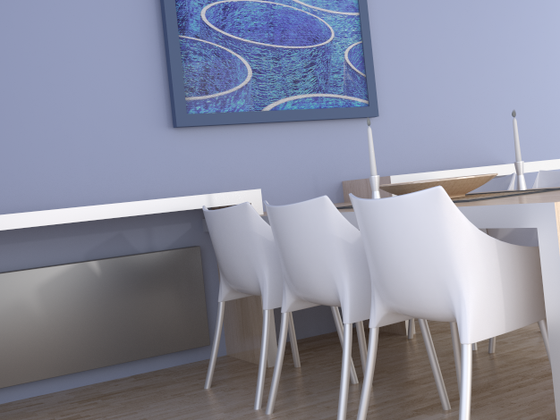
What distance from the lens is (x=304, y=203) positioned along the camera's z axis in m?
2.64

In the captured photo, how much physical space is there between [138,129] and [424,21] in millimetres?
1989

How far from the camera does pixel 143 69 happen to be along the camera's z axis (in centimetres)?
398

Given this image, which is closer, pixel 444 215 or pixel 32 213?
pixel 444 215

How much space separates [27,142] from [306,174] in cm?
150

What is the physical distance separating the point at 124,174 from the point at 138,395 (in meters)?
1.08

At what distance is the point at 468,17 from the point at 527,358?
2.52 meters

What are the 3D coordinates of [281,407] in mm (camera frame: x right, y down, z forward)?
(6, 751, 3048)

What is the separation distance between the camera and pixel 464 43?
197 inches

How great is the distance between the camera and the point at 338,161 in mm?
4522

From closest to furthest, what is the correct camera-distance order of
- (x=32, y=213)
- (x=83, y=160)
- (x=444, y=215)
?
(x=444, y=215), (x=32, y=213), (x=83, y=160)

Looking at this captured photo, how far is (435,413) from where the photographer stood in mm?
2746

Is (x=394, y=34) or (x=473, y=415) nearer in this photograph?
(x=473, y=415)

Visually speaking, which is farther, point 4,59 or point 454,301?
point 4,59

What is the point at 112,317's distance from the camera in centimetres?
379

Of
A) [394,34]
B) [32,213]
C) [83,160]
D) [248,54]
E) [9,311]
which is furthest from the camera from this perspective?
[394,34]

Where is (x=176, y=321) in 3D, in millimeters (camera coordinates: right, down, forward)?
(-507, 548, 3946)

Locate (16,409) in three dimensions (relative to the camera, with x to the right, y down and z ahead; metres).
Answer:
(-1.13, 0.86, 3.48)

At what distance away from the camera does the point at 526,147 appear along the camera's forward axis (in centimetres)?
525

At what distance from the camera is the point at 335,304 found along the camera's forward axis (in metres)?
2.73

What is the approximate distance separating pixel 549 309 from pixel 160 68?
253 centimetres

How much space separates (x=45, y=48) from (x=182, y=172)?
0.89 meters

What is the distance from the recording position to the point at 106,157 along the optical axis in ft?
12.7
